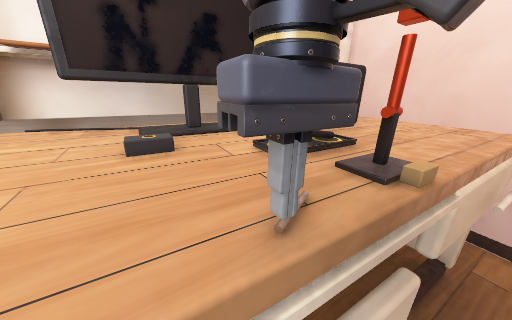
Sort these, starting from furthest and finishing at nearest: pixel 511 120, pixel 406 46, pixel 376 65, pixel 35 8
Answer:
pixel 376 65, pixel 511 120, pixel 35 8, pixel 406 46

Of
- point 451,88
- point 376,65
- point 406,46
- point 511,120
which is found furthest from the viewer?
point 376,65

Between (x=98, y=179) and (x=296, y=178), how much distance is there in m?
0.326

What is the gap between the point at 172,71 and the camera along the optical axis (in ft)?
2.078

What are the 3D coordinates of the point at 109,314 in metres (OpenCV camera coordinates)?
(-0.095, 0.101, 0.128)

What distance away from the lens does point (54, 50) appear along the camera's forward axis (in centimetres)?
49.3

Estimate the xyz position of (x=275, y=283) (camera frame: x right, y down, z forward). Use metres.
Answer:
(0.017, 0.107, 0.170)

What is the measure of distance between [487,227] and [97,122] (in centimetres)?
221.1

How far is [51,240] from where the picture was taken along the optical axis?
18.9 centimetres

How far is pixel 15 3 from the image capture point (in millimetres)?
673

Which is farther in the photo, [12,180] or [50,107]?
[50,107]

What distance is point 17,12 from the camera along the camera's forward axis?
2.233ft

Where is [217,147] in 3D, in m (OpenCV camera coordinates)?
(-0.101, -0.033, 0.516)

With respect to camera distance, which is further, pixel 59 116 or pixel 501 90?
pixel 501 90

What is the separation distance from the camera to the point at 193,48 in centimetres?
64.5

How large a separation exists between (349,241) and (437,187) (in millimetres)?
231

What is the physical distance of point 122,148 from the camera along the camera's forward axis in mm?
490

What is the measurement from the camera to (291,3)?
111mm

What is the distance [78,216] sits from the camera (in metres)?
0.226

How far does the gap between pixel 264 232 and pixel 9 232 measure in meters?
0.258

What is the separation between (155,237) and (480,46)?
1.722 metres

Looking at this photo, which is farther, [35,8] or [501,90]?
[501,90]

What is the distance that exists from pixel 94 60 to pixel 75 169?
13.95 inches
